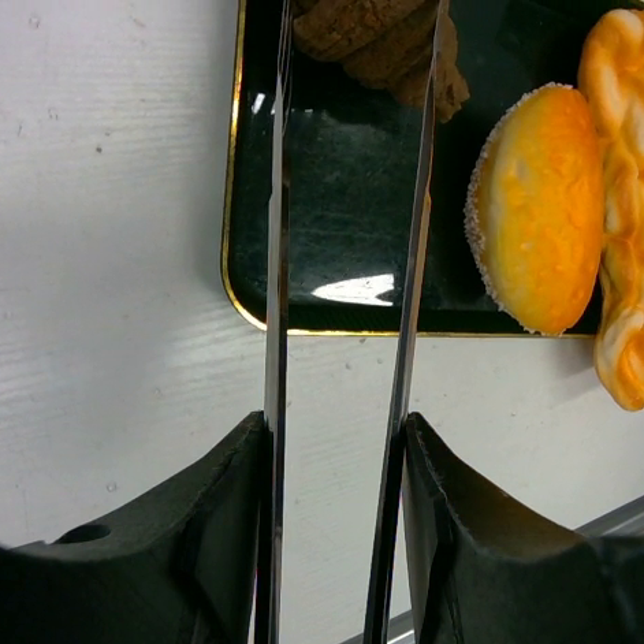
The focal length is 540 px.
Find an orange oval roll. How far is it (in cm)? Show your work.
Pixel: (539, 205)
Opposite edges: (535, 89), (535, 332)
Apparent span = 332 - 89 = 243 px
Physical span: about 11.3 cm
Distance from the camera = focal length * physical span / apparent span = 540 * 11.3 / 243 = 25.1 cm
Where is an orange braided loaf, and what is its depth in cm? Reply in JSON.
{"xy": [639, 205], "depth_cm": 29.3}
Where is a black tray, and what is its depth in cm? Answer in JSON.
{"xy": [331, 205], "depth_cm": 24.9}
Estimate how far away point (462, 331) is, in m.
0.280
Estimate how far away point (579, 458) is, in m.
0.381
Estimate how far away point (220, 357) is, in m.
0.245
